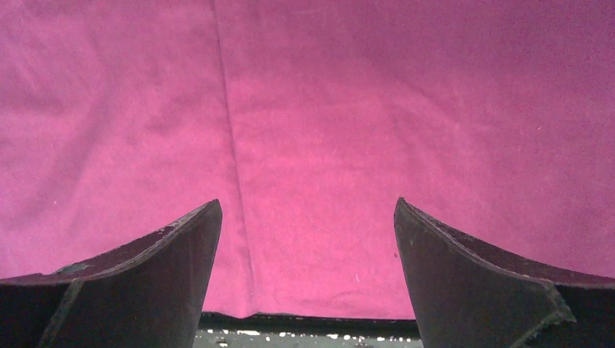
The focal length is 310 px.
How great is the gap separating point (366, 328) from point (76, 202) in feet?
1.041

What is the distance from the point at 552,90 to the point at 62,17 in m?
0.391

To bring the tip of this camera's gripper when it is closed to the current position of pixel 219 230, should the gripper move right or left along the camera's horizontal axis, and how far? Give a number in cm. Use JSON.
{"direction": "left", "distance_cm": 4.1}

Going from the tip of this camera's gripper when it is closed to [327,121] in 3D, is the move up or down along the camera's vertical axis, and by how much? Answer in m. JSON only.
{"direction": "up", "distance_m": 0.060}

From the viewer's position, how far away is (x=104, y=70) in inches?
10.53

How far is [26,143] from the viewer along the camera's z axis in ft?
0.980

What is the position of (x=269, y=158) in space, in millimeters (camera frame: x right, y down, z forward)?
(-35, -14, 270)

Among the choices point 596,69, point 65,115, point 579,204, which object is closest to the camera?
point 596,69

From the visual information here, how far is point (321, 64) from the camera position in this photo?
242 mm

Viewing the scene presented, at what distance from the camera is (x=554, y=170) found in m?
0.241

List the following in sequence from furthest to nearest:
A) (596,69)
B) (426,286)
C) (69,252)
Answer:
(69,252)
(596,69)
(426,286)

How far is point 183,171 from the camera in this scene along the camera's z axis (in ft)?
0.934

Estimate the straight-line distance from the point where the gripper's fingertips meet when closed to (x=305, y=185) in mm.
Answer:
124

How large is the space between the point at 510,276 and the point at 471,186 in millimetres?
208

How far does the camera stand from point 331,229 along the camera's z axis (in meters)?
0.282

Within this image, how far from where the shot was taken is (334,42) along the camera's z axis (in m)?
0.237

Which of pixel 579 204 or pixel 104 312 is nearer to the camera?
pixel 104 312

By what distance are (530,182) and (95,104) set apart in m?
0.375

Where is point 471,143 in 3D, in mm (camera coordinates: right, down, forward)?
(127, -24, 244)

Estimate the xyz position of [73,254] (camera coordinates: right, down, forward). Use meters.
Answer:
(-0.253, 0.086, 0.331)

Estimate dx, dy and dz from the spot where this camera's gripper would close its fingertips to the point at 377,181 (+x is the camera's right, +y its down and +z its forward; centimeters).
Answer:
(5.8, -1.1, 11.4)

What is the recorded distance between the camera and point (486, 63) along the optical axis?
0.742 feet

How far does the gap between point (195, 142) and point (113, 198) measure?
0.108m

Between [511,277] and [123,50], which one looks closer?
[511,277]

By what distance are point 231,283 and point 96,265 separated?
253 millimetres

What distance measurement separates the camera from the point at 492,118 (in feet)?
0.775

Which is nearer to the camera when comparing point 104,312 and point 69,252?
point 104,312
